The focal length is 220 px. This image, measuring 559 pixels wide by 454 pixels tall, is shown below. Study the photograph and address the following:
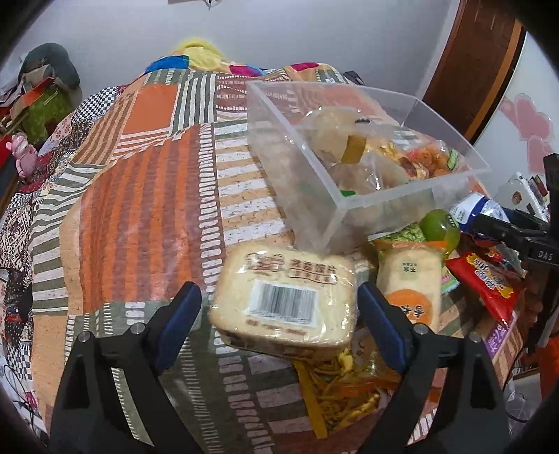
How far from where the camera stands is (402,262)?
0.109 meters

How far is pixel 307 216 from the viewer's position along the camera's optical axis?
12.6cm

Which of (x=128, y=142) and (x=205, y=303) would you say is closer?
(x=205, y=303)

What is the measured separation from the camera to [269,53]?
1.105 meters

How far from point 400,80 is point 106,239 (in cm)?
229.0

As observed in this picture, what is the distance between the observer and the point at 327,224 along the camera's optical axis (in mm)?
105

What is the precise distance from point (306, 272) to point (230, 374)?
8.3cm

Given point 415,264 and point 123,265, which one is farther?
point 123,265

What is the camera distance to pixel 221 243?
16.2 centimetres

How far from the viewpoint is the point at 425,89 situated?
4.802 feet

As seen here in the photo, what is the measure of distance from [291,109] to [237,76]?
366 millimetres

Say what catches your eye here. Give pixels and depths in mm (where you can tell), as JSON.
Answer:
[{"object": "orange-labelled cake pack", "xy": [408, 282], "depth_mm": 99}, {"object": "barcode", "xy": [285, 300], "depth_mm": 101}, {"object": "yellow wrapper", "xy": [342, 395], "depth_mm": 86}, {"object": "green jelly cup", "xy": [438, 232], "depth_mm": 143}, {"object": "clear plastic bin", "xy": [377, 206]}, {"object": "red bag", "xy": [486, 282]}]

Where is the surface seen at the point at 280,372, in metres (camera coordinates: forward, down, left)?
(0.110, 0.090, 0.000)

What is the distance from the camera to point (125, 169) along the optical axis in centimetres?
19.3

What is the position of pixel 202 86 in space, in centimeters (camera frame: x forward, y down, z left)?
(40.2, -32.7, 18.3)

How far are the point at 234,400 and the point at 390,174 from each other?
184 millimetres

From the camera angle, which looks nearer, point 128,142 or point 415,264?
point 415,264

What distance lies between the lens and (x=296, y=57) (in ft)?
3.863
